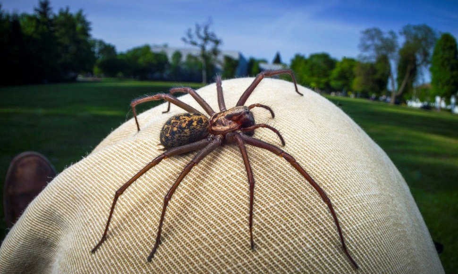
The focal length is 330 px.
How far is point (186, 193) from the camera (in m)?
0.267
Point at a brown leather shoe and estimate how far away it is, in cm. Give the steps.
Position in the image: (25, 183)
Endpoints: (6, 221), (40, 154)
Apparent span = sqrt((40 - 6)^2 + (221 - 154)^2) = 75 px
Real span ≈ 10.5 cm
Depth = focal length * real span / apparent span = 330 * 10.5 / 75 = 46.2 cm
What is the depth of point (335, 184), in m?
0.275
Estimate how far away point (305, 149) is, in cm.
29.6
